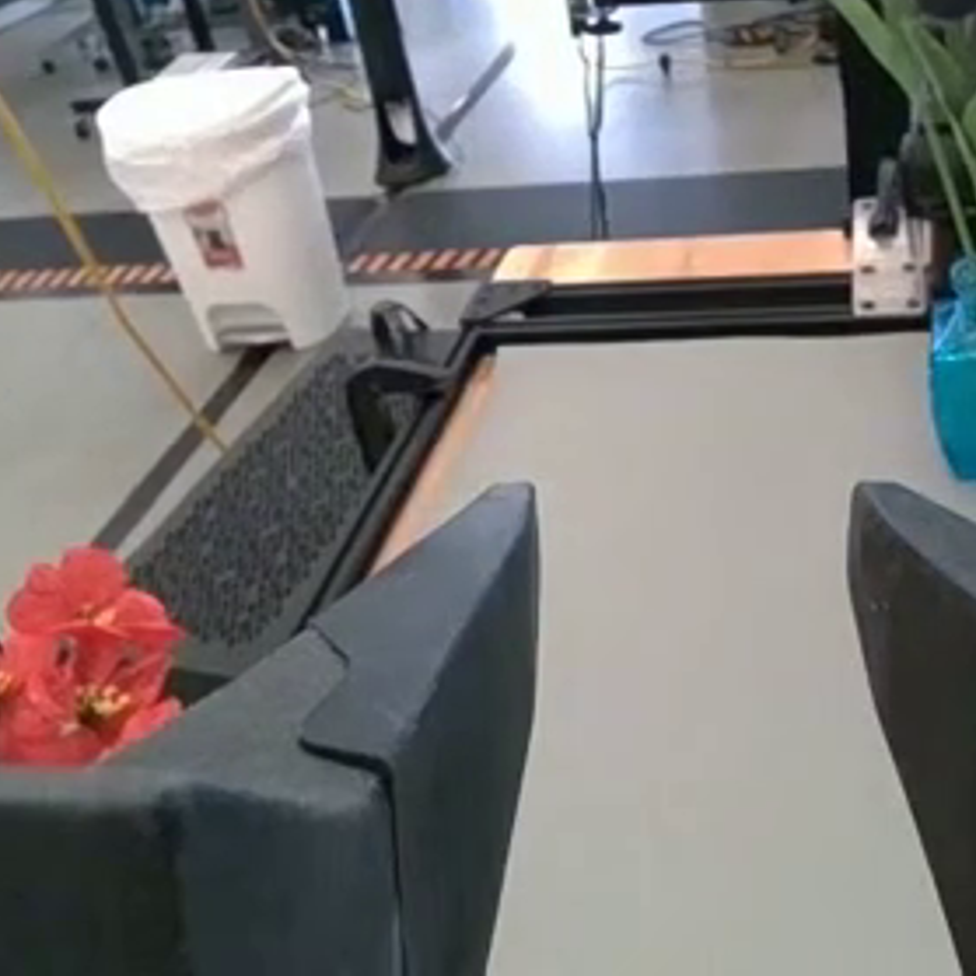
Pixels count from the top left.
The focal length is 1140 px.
1. Estimate the white bin's real width, not how big it looks in the image. (in feet) Reply in plain English.
The white bin measures 1.2 feet across.
2. How long is the white bin, measured along its longest visible side, in feet? Reply in plain English.
The length of the white bin is about 2.1 feet.
3. Along the viewing direction, how far away is the white bin, in feet? Reply in plain English.
The white bin lies at roughly 7.6 feet from the camera.
